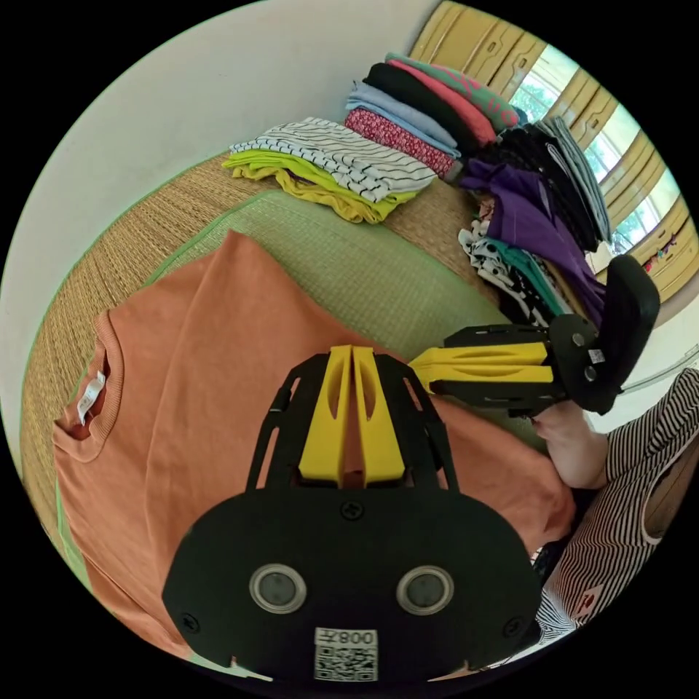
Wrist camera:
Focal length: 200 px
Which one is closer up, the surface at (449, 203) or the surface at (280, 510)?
The surface at (280, 510).

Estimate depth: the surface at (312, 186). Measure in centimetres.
~27.7 cm.

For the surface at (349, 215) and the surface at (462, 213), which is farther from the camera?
The surface at (462, 213).

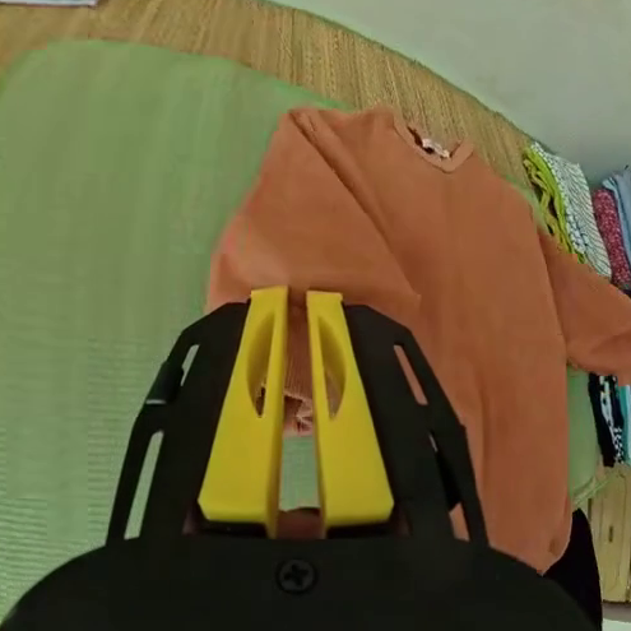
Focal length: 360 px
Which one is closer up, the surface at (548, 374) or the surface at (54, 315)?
The surface at (54, 315).

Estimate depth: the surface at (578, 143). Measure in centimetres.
~103.5 cm.

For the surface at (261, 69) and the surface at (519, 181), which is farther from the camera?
The surface at (519, 181).

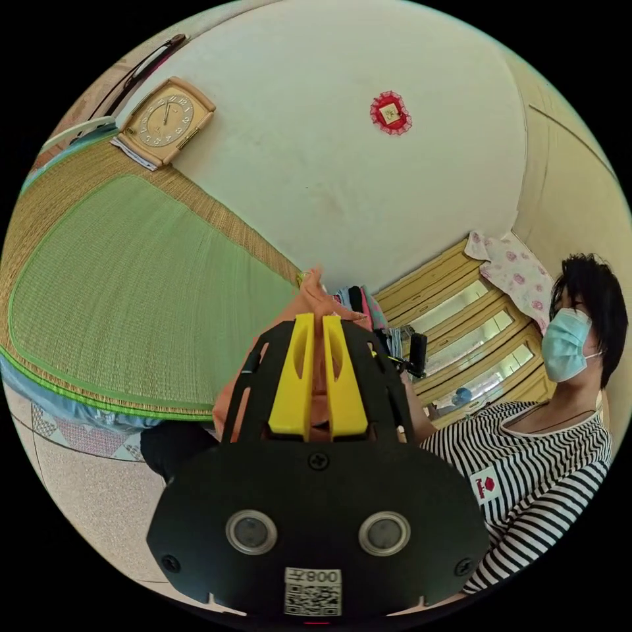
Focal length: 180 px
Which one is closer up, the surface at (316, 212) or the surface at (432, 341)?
The surface at (316, 212).

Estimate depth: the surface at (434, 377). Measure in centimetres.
~156.5 cm.

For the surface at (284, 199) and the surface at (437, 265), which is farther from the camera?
The surface at (437, 265).

